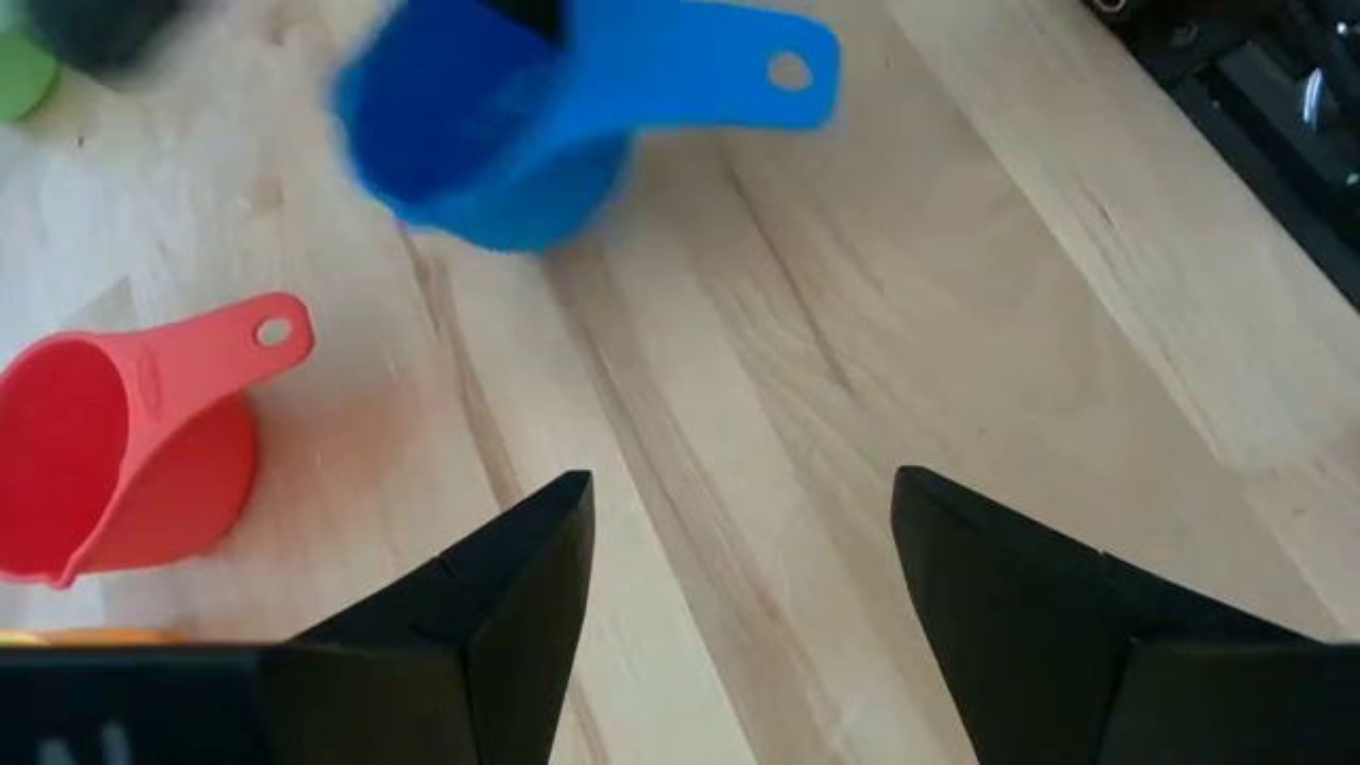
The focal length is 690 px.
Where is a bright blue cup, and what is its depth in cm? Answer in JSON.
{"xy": [494, 115], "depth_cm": 20.5}
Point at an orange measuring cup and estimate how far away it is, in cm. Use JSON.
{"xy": [143, 415], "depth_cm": 21.2}
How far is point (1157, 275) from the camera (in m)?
0.18
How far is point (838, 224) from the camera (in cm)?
21.0
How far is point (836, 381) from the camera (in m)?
0.20
